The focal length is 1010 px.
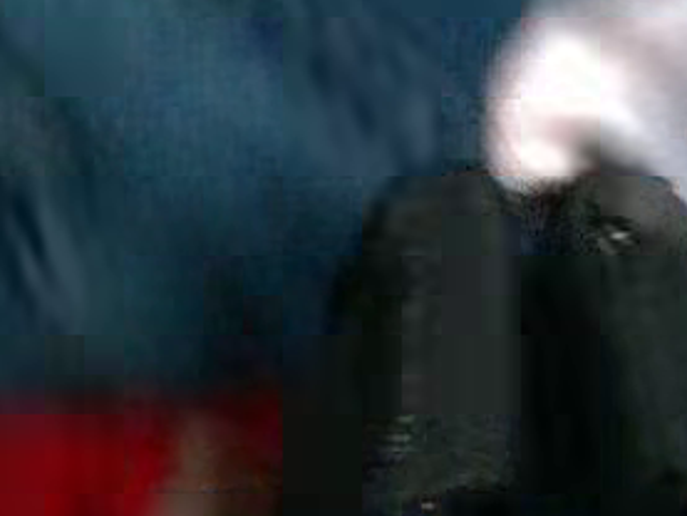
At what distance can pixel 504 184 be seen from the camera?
89 millimetres

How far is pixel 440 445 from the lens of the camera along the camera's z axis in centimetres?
6.1

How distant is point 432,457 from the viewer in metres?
0.060

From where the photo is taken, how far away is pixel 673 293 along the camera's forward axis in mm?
68

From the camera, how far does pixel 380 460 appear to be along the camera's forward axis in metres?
0.061

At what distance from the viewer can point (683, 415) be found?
0.198 ft

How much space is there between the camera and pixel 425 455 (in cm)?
6.0

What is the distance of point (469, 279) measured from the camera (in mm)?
73

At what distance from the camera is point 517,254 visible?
0.080m
